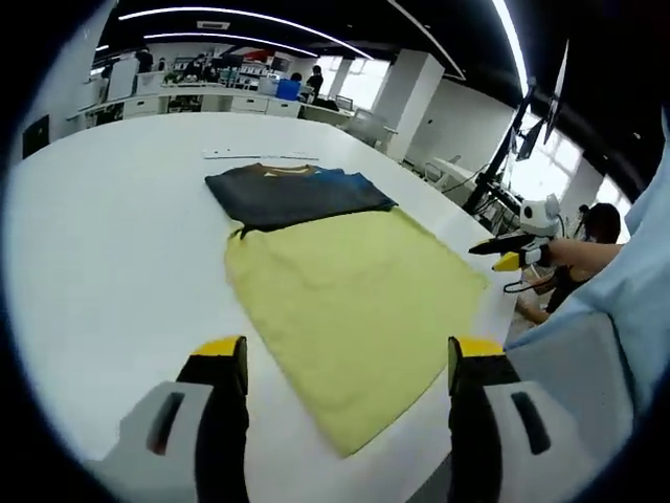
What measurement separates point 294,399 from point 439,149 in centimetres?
521.4

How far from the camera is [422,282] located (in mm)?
283

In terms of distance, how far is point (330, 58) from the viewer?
189.22 inches

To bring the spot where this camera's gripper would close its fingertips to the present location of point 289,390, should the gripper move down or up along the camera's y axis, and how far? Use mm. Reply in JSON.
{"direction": "down", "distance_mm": 52}

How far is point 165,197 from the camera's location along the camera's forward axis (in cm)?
22.7

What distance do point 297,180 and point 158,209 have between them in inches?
9.38

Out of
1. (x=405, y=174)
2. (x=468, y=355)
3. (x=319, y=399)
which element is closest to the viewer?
(x=468, y=355)

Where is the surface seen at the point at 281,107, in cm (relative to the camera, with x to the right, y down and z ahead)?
(-70.0, -149.7, 197.6)

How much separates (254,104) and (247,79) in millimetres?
3775

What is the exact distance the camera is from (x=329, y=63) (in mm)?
4893

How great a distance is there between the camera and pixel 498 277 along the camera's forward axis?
39.5cm

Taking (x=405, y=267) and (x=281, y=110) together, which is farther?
(x=281, y=110)

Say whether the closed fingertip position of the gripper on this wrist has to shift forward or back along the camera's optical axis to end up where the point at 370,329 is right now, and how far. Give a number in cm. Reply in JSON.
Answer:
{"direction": "forward", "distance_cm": 7.3}

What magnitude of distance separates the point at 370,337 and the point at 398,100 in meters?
4.580

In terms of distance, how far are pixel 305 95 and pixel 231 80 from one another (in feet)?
11.588

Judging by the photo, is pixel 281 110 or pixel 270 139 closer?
pixel 270 139

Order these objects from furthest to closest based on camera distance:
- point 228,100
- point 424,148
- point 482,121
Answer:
point 424,148
point 482,121
point 228,100

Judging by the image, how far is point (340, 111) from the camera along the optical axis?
8.581ft

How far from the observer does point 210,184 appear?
0.278 metres

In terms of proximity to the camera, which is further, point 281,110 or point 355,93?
point 355,93

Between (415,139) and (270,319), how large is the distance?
5.396 metres

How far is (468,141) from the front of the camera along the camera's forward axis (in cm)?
383.1

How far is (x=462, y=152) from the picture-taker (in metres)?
3.988

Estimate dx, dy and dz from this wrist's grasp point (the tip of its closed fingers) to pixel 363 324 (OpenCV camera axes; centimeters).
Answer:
(1.9, 2.3, 7.5)

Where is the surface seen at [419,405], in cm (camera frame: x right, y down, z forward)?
(6.3, 13.7, 14.6)

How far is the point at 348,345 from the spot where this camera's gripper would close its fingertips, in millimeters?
62

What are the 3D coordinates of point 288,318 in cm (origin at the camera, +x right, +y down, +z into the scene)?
(-4.9, 6.1, 17.6)
